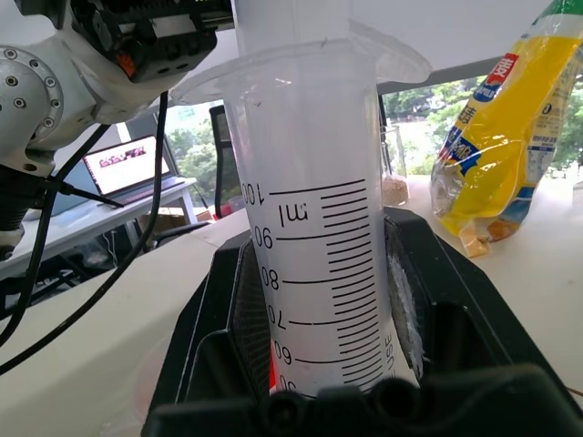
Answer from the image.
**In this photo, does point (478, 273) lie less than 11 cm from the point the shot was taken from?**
yes

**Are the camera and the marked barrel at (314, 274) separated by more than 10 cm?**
no

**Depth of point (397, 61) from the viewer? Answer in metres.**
The range from the camera to point (397, 61) is 0.081 m.

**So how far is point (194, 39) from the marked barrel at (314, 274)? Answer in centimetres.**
Measured in 3D, the distance from point (194, 39) to the marked barrel at (314, 274) is 13.2 cm.

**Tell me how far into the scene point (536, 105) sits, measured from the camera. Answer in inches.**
In this image, the depth of point (536, 105) is roughly 13.0 in.

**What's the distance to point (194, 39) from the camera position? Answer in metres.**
Relative to the camera, point (194, 39) sits at a depth of 0.159 m.

